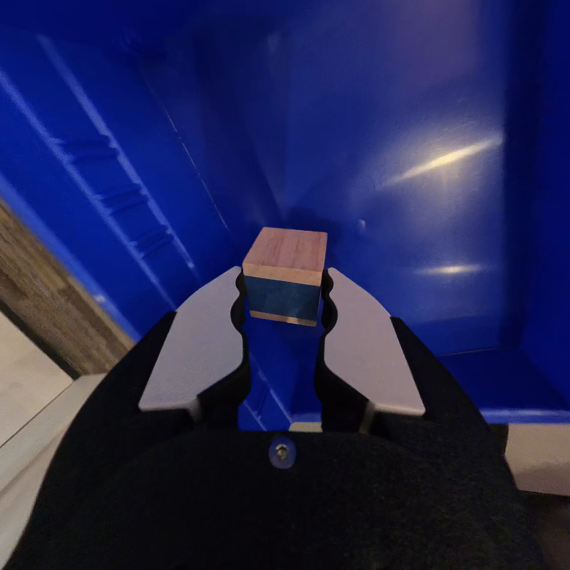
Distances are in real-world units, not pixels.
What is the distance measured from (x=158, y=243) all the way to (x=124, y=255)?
0.020 m

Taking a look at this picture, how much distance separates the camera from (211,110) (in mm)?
143

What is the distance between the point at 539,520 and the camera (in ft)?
0.941

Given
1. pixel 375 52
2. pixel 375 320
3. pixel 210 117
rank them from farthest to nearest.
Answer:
pixel 210 117 > pixel 375 52 > pixel 375 320

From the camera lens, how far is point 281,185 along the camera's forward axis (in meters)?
0.158

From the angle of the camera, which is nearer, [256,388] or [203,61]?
[203,61]

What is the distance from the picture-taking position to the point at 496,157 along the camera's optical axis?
0.126 meters

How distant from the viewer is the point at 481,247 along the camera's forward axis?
5.96 inches

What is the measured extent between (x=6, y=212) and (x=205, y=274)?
5.948ft

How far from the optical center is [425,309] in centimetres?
18.4

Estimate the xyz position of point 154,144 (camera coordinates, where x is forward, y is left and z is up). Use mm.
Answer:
(137, 75, 81)

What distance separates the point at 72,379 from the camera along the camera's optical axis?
200.7 cm

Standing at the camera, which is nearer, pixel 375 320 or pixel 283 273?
pixel 375 320

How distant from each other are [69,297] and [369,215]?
1967 millimetres

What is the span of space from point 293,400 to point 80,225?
0.670ft

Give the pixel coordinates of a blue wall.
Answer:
(401, 154)

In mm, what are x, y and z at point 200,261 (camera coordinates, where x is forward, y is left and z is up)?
(155, 55, 15)

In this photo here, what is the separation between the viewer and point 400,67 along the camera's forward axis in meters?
0.116
